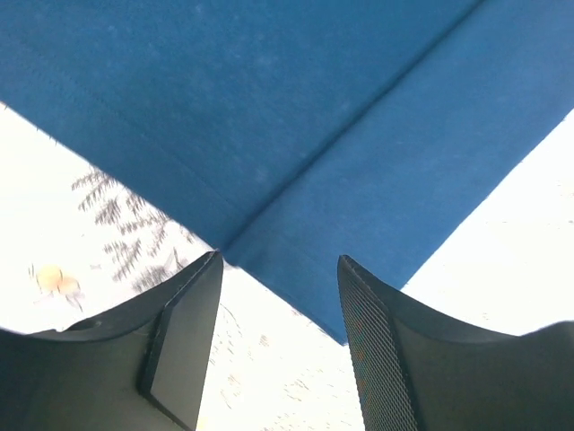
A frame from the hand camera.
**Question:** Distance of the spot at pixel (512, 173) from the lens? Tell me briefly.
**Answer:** The camera is separated from the spot at pixel (512, 173) by 22.0 cm.

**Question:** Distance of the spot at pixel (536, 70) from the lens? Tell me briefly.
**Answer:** The camera is separated from the spot at pixel (536, 70) by 19.6 cm.

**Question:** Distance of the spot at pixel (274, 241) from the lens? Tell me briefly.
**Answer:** The camera is separated from the spot at pixel (274, 241) by 19.4 cm.

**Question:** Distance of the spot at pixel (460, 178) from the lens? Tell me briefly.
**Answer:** The camera is separated from the spot at pixel (460, 178) by 20.9 cm.

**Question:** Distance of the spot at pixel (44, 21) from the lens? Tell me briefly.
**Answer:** The camera is separated from the spot at pixel (44, 21) by 13.7 cm.

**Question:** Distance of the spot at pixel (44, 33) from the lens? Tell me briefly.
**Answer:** The camera is separated from the spot at pixel (44, 33) by 13.8 cm.

